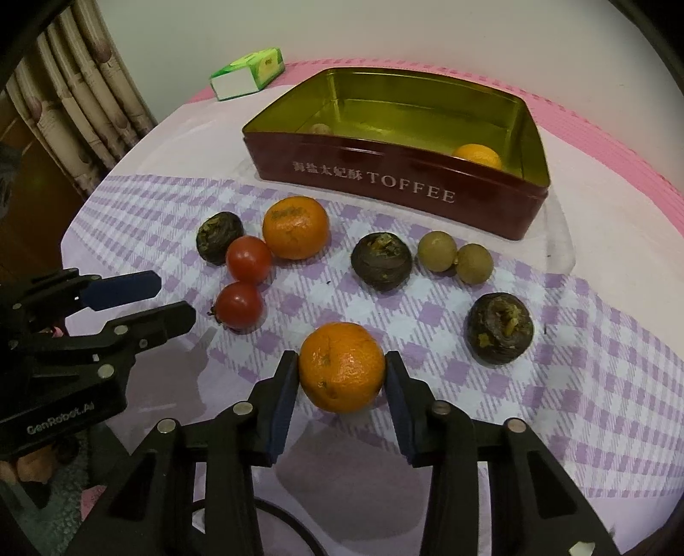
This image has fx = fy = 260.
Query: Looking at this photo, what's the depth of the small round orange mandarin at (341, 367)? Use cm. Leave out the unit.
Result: 10.0
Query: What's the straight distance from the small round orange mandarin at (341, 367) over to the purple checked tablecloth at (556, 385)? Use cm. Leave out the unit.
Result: 12.2
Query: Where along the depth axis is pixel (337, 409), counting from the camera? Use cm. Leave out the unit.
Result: 10.3
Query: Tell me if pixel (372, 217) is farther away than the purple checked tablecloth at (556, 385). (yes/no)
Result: Yes
